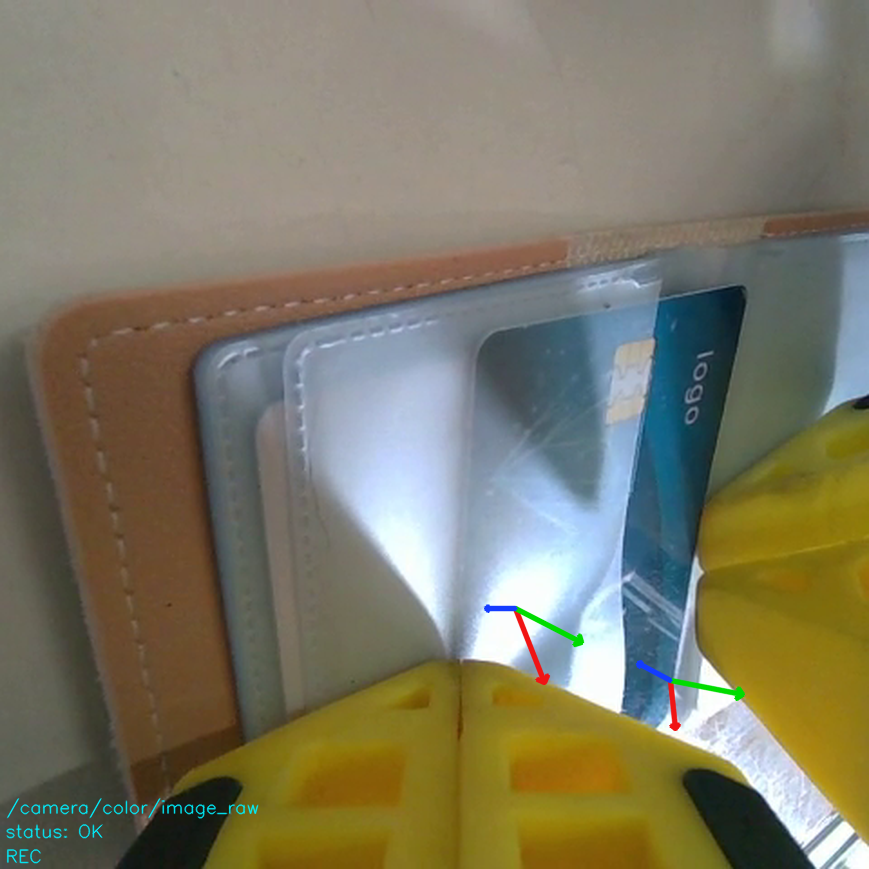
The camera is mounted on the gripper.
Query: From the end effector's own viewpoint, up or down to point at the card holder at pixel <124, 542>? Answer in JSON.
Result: {"result": "up"}
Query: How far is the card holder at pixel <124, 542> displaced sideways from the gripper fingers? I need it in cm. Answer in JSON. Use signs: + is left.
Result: {"left_cm": 3.1}
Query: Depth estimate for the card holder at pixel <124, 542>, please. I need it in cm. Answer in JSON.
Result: {"result_cm": 6.5}
